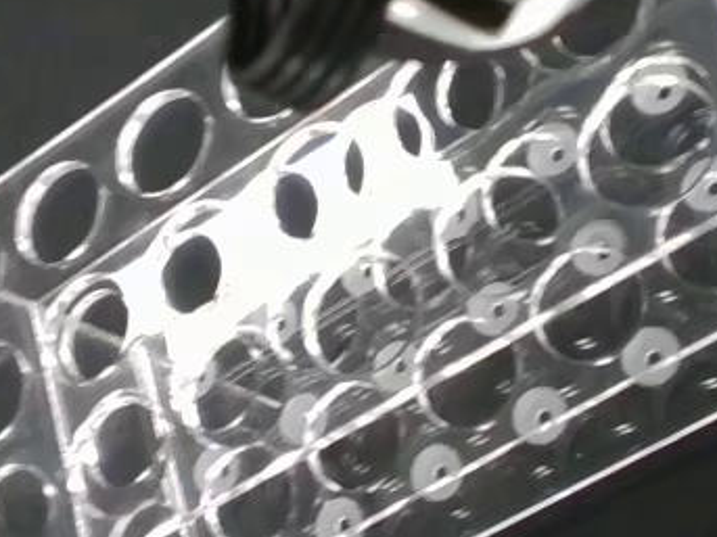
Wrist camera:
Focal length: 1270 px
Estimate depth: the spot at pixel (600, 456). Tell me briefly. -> About 22.4 centimetres.
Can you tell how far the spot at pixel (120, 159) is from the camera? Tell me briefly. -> Its depth is about 22.6 centimetres.
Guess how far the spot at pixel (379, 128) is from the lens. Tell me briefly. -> I'd say 25.3 centimetres.
